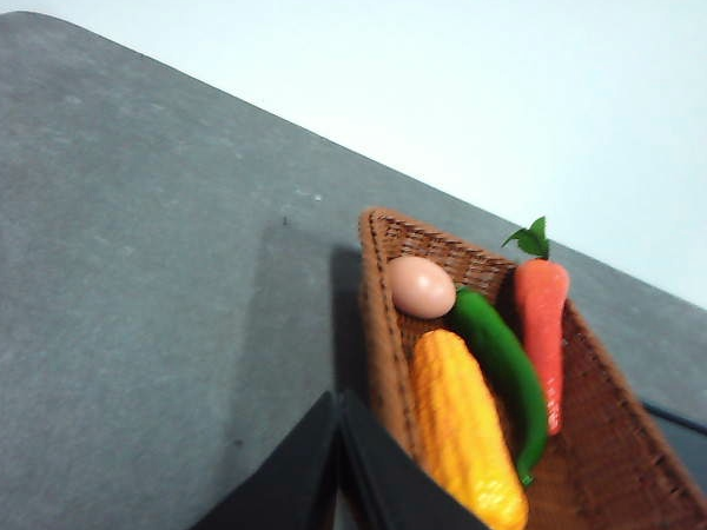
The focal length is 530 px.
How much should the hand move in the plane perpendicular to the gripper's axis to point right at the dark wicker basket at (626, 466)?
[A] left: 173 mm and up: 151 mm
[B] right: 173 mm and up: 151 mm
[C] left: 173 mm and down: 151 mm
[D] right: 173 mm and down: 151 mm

D

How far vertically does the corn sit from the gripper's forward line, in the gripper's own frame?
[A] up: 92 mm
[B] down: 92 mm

B

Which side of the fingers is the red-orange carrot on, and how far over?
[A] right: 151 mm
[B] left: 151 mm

A

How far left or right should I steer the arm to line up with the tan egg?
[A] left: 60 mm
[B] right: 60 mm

B

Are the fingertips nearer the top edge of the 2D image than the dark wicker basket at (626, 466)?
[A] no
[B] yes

B

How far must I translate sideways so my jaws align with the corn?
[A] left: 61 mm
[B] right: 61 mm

B

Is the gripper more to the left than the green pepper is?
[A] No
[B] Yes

B

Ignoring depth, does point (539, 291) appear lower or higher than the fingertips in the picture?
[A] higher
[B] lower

A

